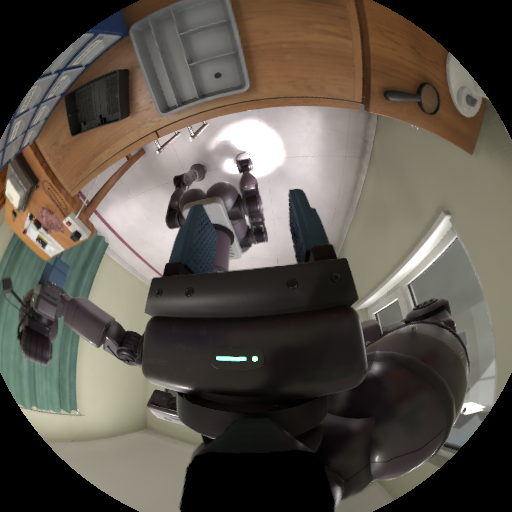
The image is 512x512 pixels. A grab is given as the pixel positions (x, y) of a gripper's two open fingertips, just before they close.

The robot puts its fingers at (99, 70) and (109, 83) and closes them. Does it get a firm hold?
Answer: Yes

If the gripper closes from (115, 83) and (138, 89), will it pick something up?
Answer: Yes

